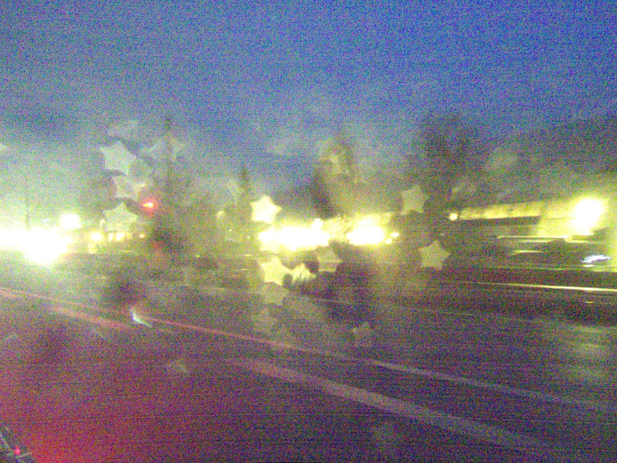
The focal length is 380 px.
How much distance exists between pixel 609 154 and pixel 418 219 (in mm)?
15179

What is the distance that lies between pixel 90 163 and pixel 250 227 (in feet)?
200

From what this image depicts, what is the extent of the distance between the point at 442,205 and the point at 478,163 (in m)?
6.37

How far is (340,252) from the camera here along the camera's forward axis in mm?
49982

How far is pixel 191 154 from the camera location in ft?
9.09

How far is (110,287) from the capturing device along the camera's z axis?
1171 cm

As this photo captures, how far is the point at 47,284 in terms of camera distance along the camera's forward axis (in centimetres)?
1264

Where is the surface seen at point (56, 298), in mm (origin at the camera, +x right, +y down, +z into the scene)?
(-6409, 1659, 9619)

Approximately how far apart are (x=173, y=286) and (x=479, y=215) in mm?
45164

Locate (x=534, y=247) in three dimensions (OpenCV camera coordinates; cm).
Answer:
(2578, 182, 4474)

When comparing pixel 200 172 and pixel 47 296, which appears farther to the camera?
pixel 200 172

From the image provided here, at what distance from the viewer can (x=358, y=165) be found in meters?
46.9

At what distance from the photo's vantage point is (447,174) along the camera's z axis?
1925 inches

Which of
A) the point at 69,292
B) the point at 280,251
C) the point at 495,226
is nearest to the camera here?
the point at 69,292

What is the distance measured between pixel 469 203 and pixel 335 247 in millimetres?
17105

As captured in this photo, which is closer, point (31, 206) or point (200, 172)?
point (200, 172)

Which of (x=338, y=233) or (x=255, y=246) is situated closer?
(x=338, y=233)

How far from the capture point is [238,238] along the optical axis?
63.4 metres

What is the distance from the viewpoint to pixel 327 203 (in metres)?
47.7

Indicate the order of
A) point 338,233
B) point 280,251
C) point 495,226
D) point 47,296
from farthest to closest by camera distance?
point 280,251
point 495,226
point 338,233
point 47,296

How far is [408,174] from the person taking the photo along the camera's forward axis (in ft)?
160

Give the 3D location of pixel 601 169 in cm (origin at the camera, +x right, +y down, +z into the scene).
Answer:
(2141, -441, 2873)

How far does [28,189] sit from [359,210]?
44.0 metres
